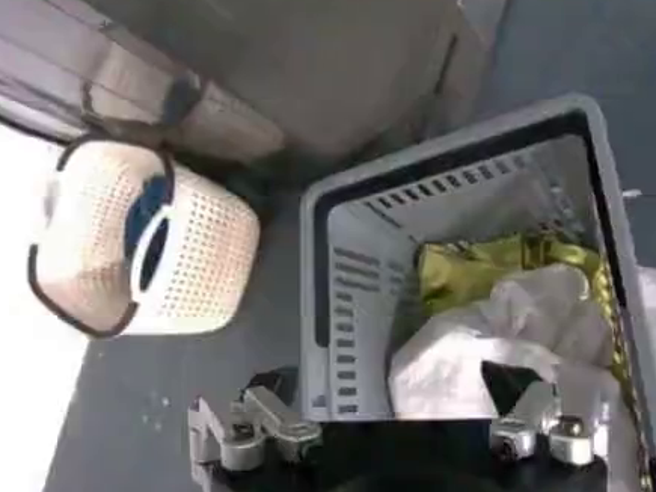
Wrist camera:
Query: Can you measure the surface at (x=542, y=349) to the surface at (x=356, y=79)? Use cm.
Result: 31.8 centimeters
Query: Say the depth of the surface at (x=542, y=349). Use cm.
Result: 47.3 centimeters
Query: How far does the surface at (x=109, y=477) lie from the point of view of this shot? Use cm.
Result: 88.8 centimeters
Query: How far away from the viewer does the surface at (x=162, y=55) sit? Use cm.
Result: 35.5 centimeters
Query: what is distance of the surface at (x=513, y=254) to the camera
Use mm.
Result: 556 millimeters
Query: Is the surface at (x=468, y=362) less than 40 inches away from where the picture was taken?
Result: yep
